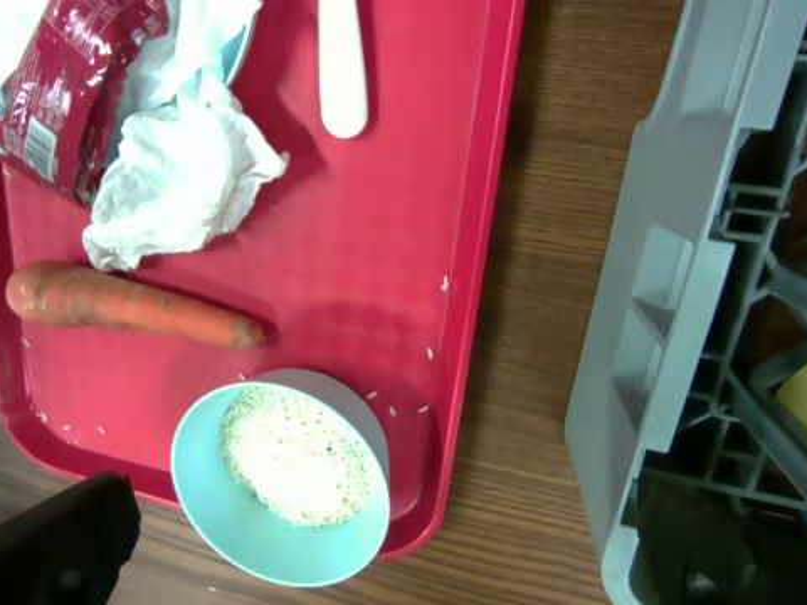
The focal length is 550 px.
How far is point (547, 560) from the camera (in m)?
0.301
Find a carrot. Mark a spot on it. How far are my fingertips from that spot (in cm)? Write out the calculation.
Where the fingertips would meet: pixel (383, 501), depth ≈ 9.5 cm
Carrot: pixel (130, 306), depth ≈ 29.0 cm
Ahead = object depth - fingertip depth = 29.0 - 9.5 = 19.5 cm
Right of the fingertips ≈ -13.6 cm
Down from the fingertips ≈ -3.2 cm
Distance = sqrt(ahead^2 + right^2 + down^2) = sqrt(19.5^2 + (-13.6)^2 + (-3.2)^2) = 24.0 cm
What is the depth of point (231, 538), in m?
0.301
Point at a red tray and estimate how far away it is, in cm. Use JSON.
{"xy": [407, 219], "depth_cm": 26.5}
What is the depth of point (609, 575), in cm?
18.2
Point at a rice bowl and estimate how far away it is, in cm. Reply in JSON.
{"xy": [293, 471], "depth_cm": 30.9}
